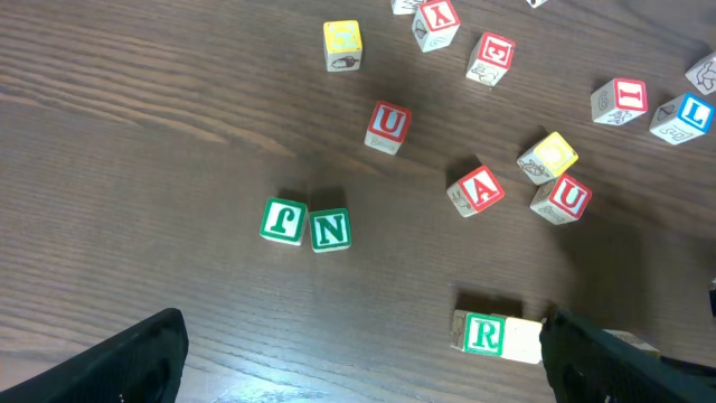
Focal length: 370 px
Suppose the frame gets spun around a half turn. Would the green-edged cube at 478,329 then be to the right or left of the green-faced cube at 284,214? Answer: left
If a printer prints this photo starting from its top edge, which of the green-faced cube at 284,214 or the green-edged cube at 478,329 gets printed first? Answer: the green-faced cube
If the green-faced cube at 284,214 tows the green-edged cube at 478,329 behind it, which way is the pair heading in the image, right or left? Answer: left
